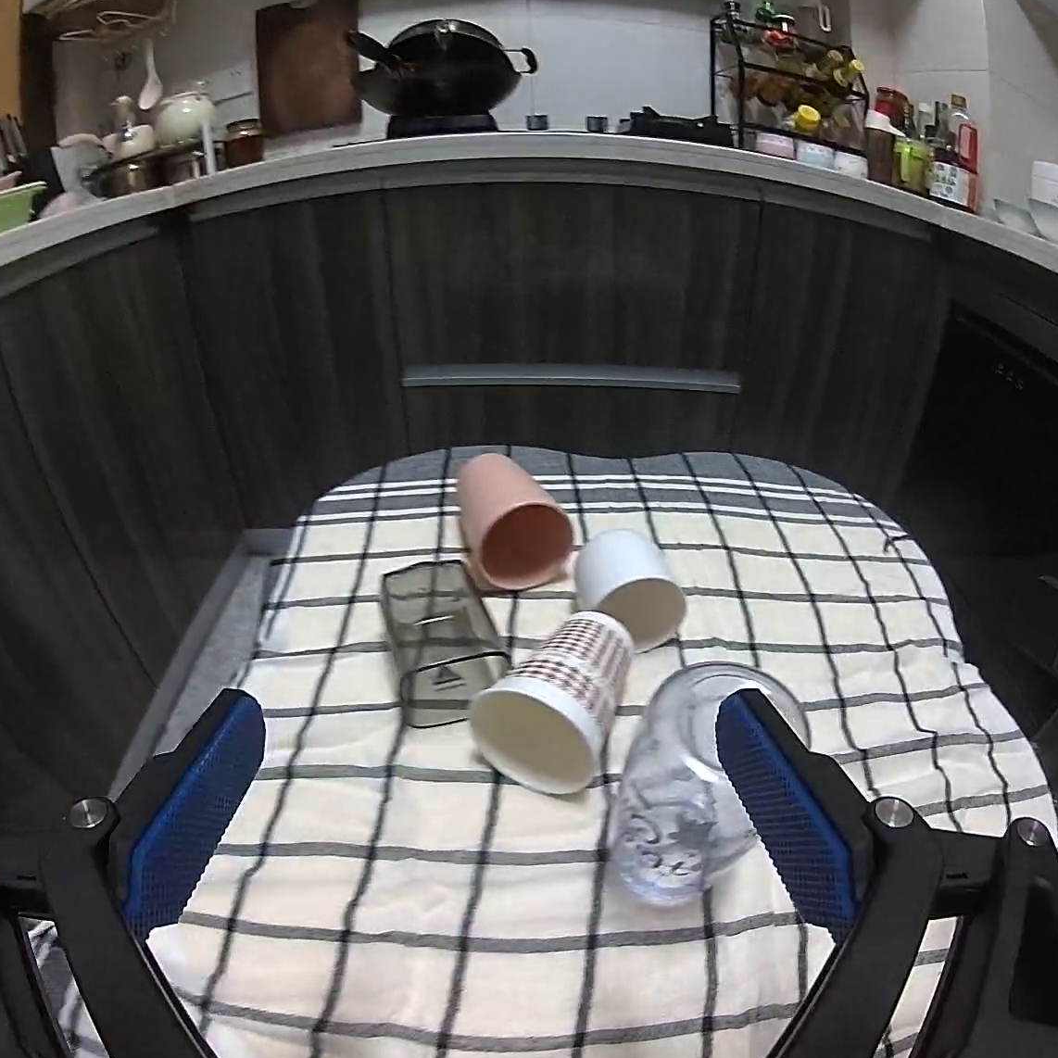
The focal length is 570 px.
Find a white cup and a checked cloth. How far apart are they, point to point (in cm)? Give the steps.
White cup: at (623, 577), depth ≈ 34.2 cm
Checked cloth: at (401, 928), depth ≈ 22.8 cm
Difference across the image ≈ 20.8 cm
Depth difference = 34.2 - 22.8 = 11.4 cm
Distance = √(difference across the image² + depth difference²) = √(20.8² + 11.4²) = 23.7 cm
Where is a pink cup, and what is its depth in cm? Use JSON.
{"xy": [520, 535], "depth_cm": 44.0}
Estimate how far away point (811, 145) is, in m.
0.85
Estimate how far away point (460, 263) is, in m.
0.83
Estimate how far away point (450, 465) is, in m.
0.58
